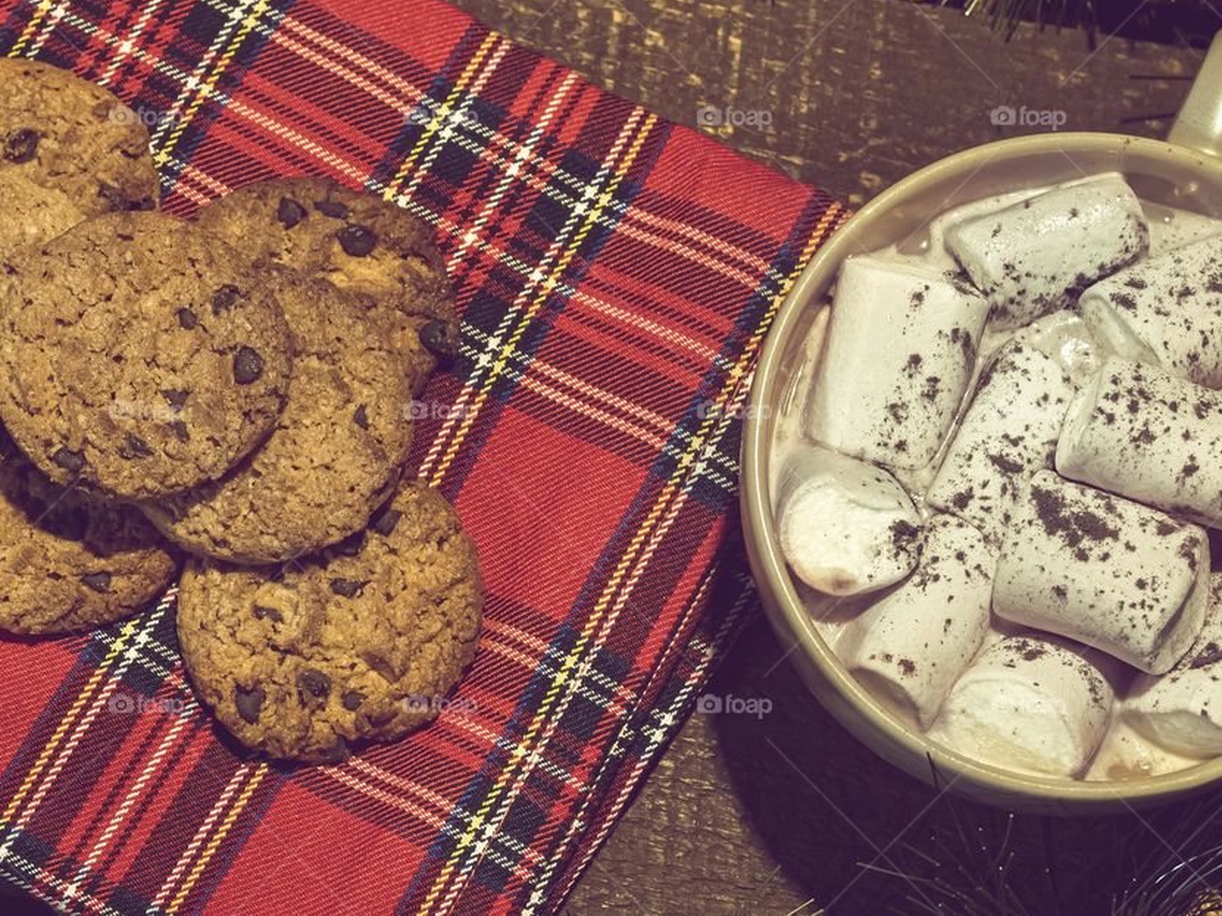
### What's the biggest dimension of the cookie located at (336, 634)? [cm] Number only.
5.2

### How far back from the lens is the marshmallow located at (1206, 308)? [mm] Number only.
340

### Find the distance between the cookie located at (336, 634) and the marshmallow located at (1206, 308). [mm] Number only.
153

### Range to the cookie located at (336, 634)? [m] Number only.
0.358

